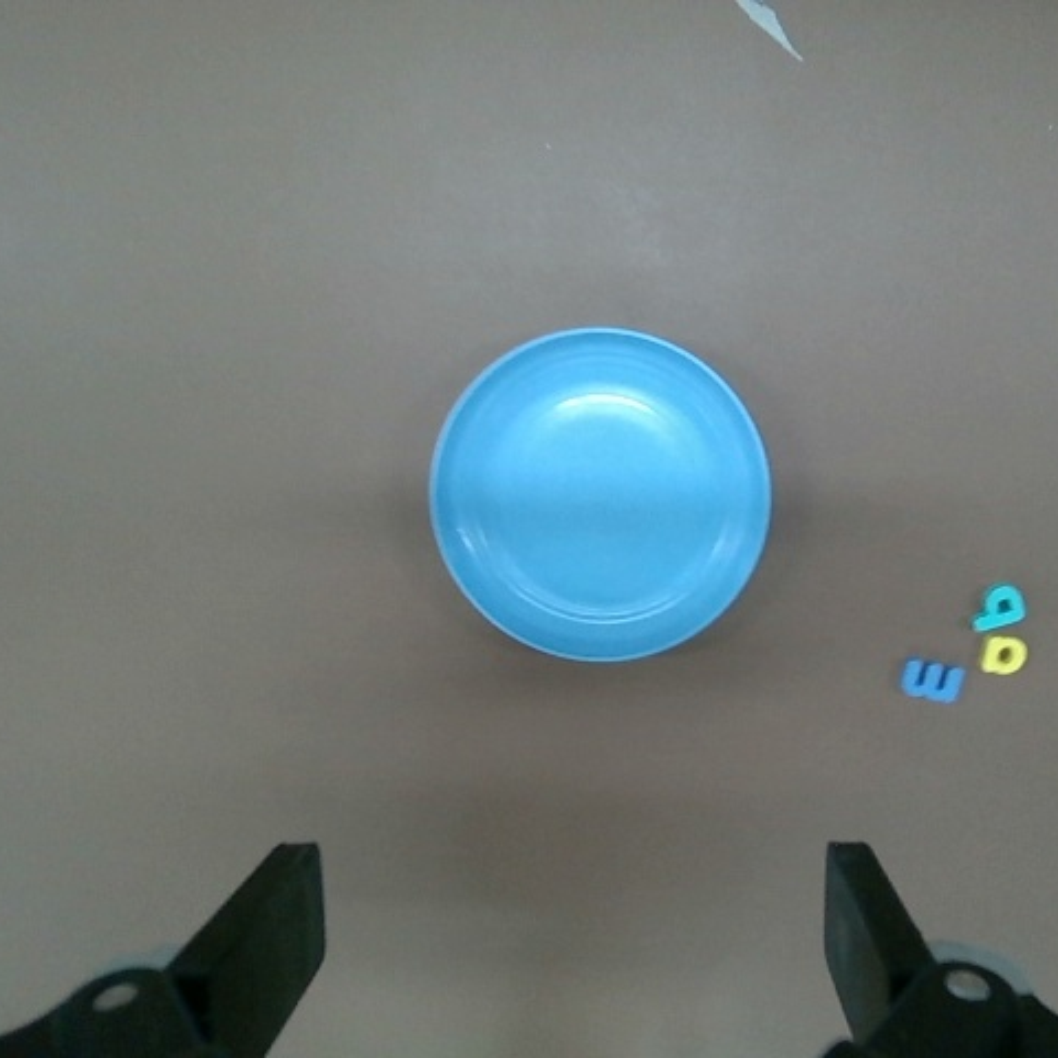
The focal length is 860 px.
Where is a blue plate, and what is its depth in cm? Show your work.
Location: (602, 479)
Edges: (430, 494), (768, 494)
Size in the image = 768 − 430 = 338 px
Actual size ≈ 19.6 cm
Depth = focal length × actual size / size in the image = 860 × 19.6 / 338 = 49.9 cm
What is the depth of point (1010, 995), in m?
0.103
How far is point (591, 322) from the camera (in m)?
0.501
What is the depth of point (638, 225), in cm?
48.9
